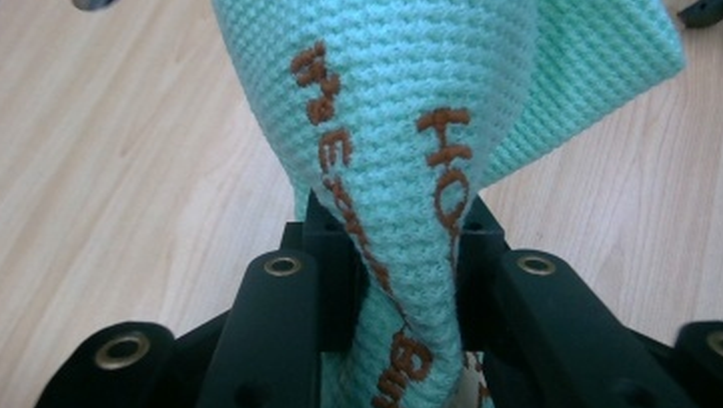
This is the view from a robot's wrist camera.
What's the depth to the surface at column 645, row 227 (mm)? approximately 226 millimetres
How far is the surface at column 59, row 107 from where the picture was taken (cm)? approximately 28.9 centimetres
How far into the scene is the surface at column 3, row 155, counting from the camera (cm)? approximately 28.3 centimetres
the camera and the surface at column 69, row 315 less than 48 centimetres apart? yes
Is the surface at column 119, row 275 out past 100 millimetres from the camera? yes
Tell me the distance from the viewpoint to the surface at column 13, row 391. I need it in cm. approximately 23.5 centimetres
